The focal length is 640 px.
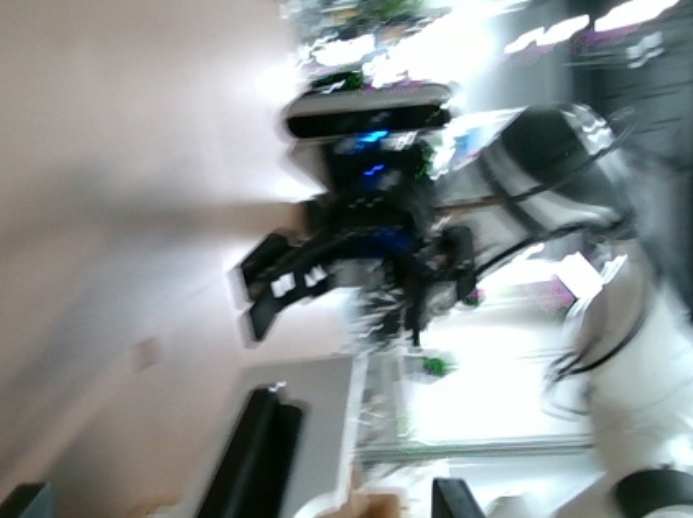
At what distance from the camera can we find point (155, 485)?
21.03 inches

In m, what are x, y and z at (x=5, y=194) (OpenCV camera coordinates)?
(-0.208, -0.039, 0.370)

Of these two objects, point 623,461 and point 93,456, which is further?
point 623,461

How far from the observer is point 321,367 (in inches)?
16.59

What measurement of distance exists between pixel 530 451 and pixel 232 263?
45.64 inches

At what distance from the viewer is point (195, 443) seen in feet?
2.086

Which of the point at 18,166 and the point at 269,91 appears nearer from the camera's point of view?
the point at 18,166

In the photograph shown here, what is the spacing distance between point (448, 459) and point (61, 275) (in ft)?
4.788

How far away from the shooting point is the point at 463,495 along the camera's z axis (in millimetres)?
139

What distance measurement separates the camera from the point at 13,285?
368 millimetres

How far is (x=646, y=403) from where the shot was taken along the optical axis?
0.838 m

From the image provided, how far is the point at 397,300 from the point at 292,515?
0.883ft

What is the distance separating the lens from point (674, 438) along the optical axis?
83.8cm

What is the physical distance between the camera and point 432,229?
50.8 centimetres

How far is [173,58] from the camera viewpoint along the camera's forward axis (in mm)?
687

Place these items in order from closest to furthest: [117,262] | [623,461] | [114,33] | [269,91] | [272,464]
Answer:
[272,464]
[117,262]
[114,33]
[623,461]
[269,91]

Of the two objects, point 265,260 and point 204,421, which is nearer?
point 265,260

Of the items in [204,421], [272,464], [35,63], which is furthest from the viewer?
[204,421]

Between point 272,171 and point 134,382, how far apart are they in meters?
0.683

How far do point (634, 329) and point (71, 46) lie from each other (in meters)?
0.712

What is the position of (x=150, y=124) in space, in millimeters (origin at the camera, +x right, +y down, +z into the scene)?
(-191, -131, 604)

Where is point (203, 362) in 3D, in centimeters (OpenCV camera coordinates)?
(-15.6, 11.3, 68.3)

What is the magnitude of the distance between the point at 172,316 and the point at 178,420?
0.325ft
